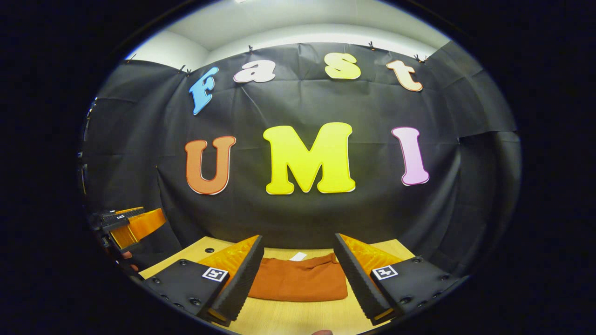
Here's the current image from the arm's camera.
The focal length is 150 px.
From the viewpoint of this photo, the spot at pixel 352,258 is 9 centimetres away.
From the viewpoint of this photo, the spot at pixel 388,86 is 55 centimetres away.
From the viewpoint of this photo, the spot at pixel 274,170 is 60 centimetres away.
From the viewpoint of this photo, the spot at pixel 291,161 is 59 centimetres away.
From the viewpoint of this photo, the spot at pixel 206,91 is 62 centimetres away.
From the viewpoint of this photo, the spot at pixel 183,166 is 62 centimetres away.
